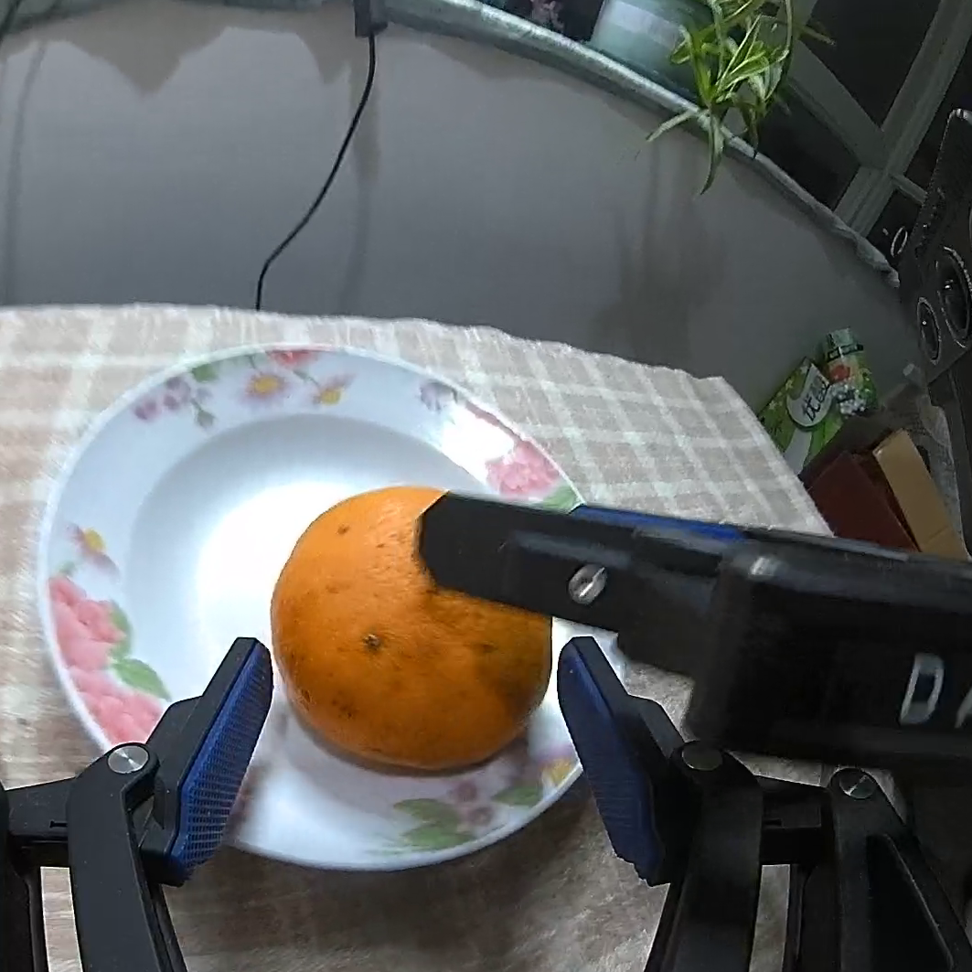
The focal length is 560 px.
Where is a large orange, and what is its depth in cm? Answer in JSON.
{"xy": [408, 671], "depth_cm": 10.9}
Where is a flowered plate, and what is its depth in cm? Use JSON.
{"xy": [179, 510], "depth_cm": 17.0}
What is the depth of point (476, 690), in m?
0.11
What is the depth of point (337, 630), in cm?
11.4
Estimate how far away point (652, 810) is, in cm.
6.7
